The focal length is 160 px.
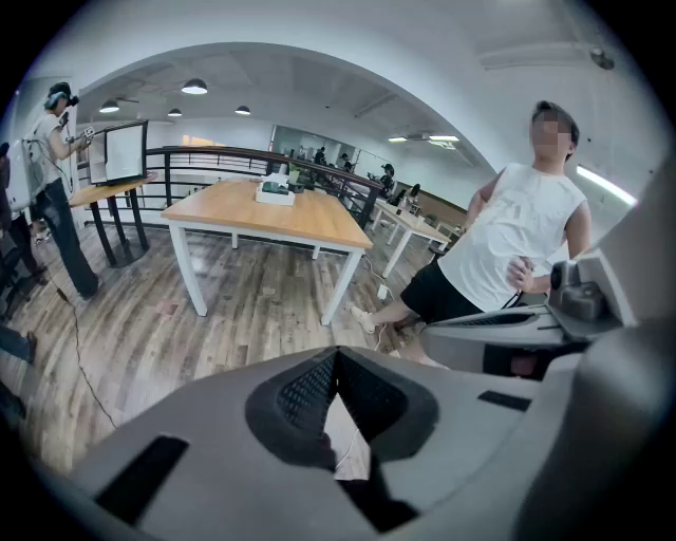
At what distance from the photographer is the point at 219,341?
81.2 centimetres

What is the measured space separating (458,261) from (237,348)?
1.29 metres

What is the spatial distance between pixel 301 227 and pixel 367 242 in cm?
32.4

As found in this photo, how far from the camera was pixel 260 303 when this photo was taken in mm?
1148

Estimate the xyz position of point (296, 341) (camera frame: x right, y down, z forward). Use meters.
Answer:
(-0.277, 0.497, 1.010)

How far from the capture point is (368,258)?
2318 millimetres

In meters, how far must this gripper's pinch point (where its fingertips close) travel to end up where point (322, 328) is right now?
1.13

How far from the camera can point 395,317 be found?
1012 mm

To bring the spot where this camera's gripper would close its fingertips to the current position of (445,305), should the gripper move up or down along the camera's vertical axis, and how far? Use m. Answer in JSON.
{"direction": "down", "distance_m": 0.123}

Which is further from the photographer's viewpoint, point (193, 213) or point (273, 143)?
point (273, 143)

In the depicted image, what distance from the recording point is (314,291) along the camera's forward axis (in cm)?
144.5

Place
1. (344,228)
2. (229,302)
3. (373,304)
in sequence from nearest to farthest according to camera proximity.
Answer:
(344,228), (229,302), (373,304)

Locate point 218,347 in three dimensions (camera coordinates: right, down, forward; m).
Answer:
(-0.729, 0.481, 0.785)

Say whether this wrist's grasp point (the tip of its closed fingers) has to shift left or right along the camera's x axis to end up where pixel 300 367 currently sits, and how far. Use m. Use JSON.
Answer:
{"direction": "left", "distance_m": 0.027}

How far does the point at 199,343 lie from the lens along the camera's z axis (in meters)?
0.74

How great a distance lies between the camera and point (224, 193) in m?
0.77

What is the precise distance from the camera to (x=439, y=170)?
4543 millimetres

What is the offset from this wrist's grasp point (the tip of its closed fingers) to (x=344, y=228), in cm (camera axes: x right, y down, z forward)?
(3.4, -26.8, 72.2)

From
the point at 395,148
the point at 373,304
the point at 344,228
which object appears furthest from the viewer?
the point at 395,148

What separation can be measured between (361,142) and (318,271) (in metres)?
5.84

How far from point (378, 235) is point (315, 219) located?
276.7 centimetres

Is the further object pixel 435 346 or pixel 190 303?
pixel 190 303

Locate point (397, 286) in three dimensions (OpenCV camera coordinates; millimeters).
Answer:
(782, 233, 1971)

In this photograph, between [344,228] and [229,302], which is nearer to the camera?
[344,228]

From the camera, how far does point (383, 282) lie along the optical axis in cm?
193.9

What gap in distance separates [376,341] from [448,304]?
0.73 meters

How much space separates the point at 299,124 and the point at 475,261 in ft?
21.79
